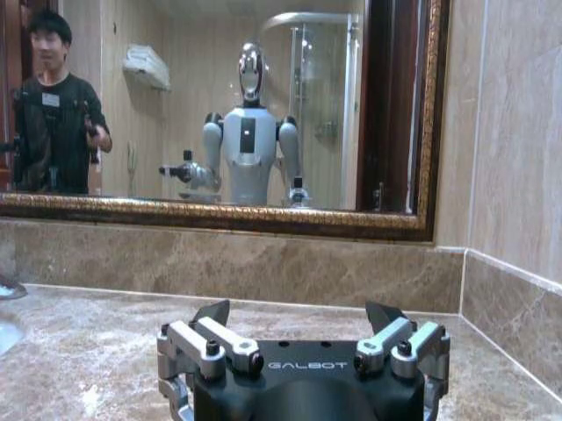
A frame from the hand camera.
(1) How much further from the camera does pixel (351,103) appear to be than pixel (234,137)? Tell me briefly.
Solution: The depth gap between pixel (234,137) and the farther pixel (351,103) is 0.67 meters.
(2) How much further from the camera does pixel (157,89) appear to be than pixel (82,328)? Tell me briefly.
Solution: The depth gap between pixel (82,328) and the farther pixel (157,89) is 2.30 meters.
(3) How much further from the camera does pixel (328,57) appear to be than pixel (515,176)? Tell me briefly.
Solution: The depth gap between pixel (515,176) and the farther pixel (328,57) is 1.85 meters.
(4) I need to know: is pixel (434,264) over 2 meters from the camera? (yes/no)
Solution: no
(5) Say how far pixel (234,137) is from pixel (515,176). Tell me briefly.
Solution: Measured point to point, pixel (234,137) and pixel (515,176) are 1.18 meters apart.
